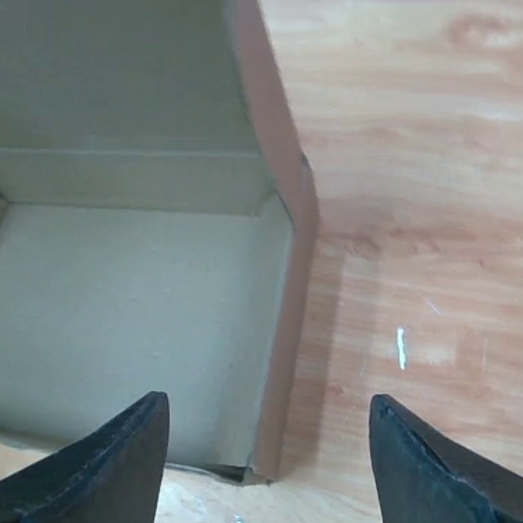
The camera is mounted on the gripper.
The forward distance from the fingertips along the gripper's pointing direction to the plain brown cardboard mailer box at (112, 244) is 9.0 inches.
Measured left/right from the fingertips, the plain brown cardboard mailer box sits 4.4 inches left.
